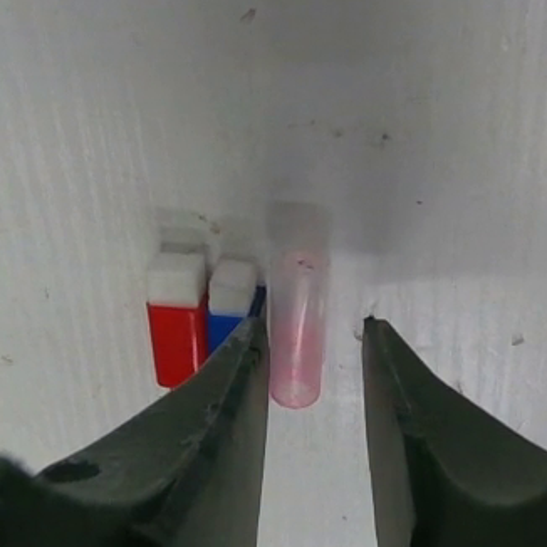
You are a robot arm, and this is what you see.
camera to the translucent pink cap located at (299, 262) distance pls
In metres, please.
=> 0.158 metres
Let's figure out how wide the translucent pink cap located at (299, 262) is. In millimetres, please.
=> 13 millimetres
